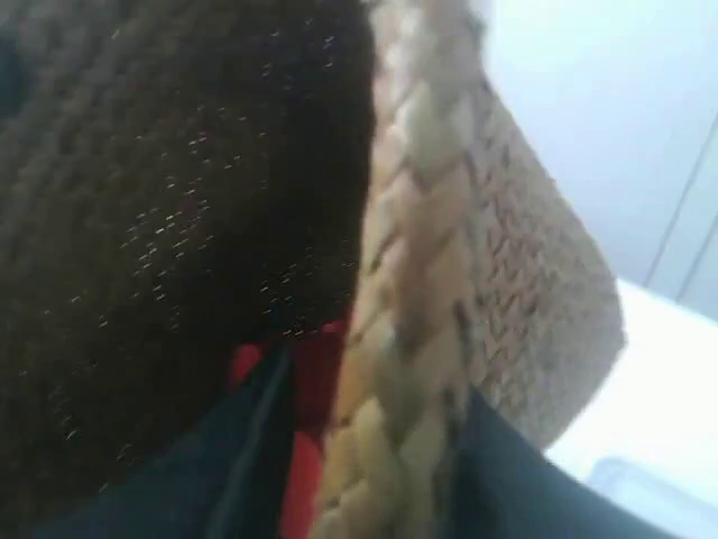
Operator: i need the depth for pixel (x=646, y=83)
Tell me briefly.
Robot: 762 mm.
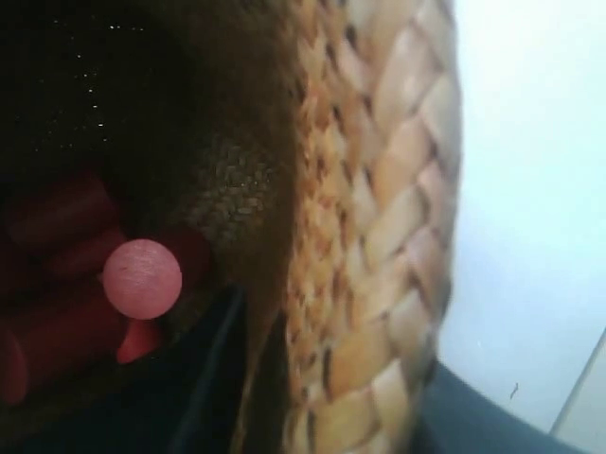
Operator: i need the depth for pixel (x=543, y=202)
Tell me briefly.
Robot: 376 mm.
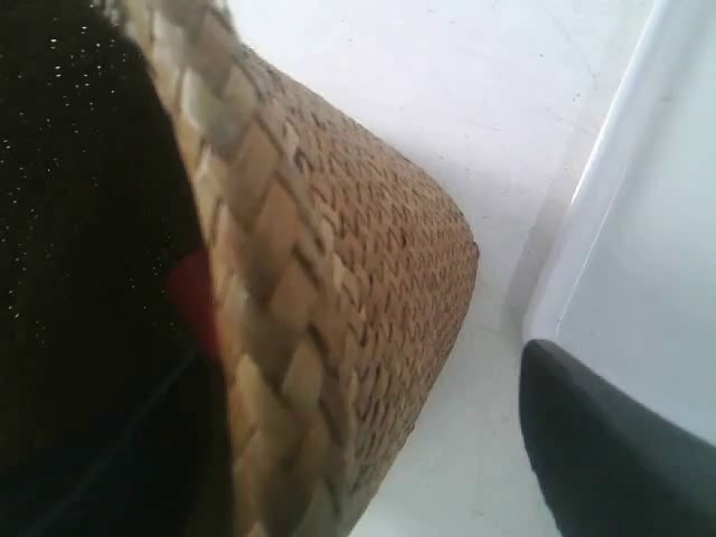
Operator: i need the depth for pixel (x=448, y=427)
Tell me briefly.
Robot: 295 mm.
